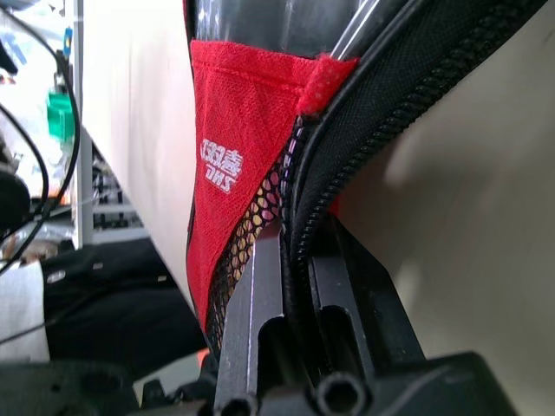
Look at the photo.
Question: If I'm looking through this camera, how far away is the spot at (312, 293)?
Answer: ~6.6 cm

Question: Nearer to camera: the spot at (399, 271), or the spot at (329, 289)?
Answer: the spot at (329, 289)

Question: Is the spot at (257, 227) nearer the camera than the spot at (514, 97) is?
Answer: no

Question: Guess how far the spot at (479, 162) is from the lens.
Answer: ~8.1 cm

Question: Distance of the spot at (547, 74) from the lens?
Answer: ~7.1 cm

